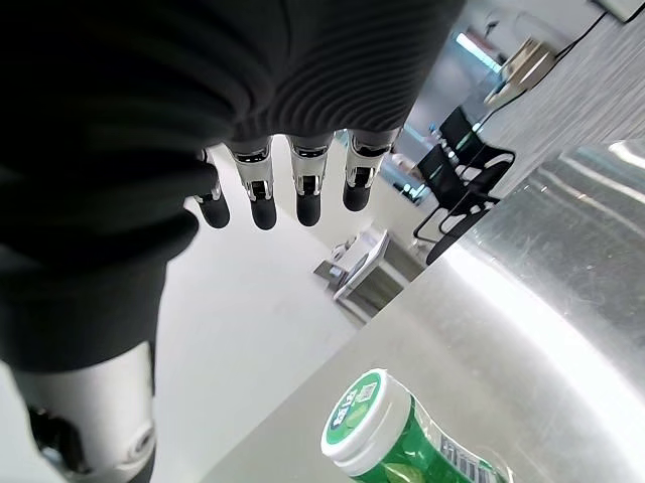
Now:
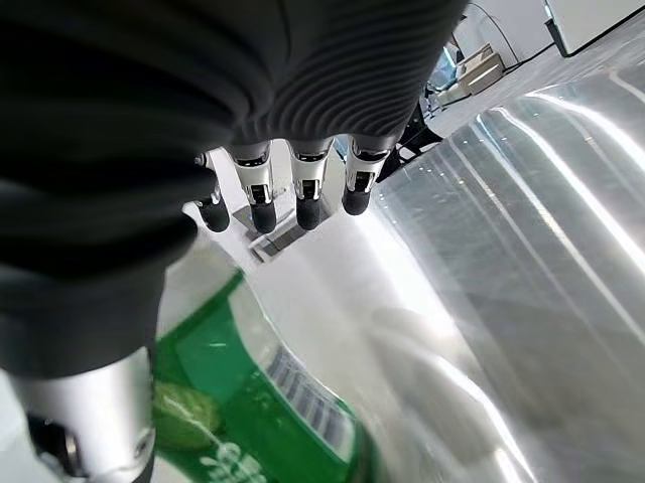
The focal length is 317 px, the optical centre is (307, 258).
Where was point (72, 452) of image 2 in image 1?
on the gripper
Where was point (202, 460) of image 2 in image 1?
out of view
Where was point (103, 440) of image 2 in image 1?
on the gripper
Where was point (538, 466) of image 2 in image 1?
out of view
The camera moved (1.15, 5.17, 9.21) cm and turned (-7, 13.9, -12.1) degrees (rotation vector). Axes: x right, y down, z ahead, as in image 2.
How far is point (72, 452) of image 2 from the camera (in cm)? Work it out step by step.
In image 1: it moves with the camera, so can't triangulate
Depth by eye ~ 5.1 cm
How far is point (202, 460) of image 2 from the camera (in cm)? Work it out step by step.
In image 1: out of view, so can't triangulate
Depth by eye ~ 8.0 cm
